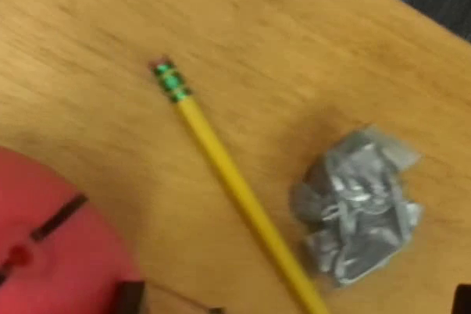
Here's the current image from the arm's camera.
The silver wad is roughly 0.053 metres across.
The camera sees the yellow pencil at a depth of 0.207 metres.
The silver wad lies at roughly 0.211 metres from the camera.
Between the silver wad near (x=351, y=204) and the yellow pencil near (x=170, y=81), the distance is 0.080 metres.
